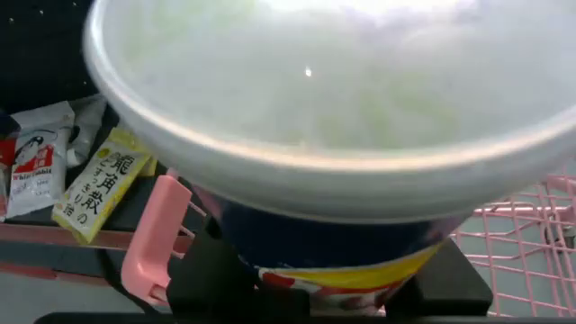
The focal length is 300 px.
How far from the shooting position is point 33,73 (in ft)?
2.044

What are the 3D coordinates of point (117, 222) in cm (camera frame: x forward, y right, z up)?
(47.3, -27.0, -9.5)

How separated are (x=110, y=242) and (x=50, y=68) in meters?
0.399

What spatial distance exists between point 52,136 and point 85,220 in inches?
8.62

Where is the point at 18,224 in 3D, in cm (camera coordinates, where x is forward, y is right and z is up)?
(54.9, -49.7, -11.4)

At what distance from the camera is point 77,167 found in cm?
56.3

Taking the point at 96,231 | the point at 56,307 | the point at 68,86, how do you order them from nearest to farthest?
1. the point at 96,231
2. the point at 68,86
3. the point at 56,307

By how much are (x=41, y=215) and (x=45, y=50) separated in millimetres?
311

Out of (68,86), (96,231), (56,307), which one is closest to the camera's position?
(96,231)

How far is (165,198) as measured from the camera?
196 millimetres

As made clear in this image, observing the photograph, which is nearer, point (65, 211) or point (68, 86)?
point (65, 211)

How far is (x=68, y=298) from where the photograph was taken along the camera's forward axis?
1014 mm

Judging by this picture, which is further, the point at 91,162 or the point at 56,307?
the point at 56,307

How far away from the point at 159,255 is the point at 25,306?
1300 millimetres

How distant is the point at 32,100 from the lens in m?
0.711

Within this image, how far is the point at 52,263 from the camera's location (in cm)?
100.8

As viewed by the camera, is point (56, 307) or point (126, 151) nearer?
point (126, 151)

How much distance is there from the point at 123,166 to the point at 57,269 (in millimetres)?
781

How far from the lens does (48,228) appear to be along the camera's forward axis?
52.3 centimetres

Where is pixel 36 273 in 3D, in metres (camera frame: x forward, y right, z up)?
(1.027, -0.866, -0.382)

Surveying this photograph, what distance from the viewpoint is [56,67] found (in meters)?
0.598

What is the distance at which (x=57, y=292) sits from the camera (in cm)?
103.7
